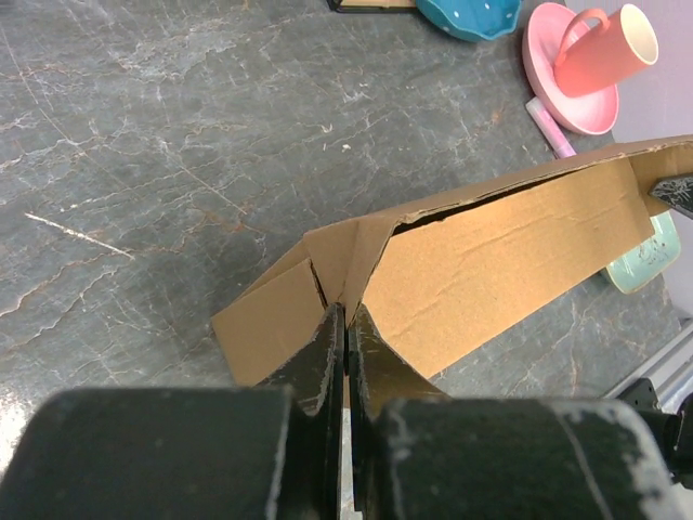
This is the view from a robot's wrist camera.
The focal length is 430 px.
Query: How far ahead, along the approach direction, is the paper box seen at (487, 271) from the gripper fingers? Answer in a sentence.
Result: Counting only the direction the gripper points, the paper box seen at (487, 271) is ahead of the jaw tips by 0.043 meters.
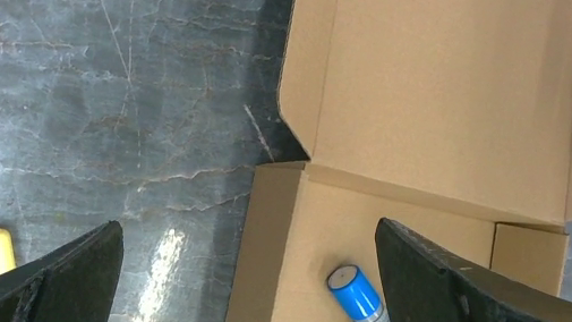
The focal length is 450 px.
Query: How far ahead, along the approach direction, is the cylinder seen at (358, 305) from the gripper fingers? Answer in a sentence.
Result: Counting only the direction the gripper points, the cylinder seen at (358, 305) is ahead of the jaw tips by 0.048 meters.
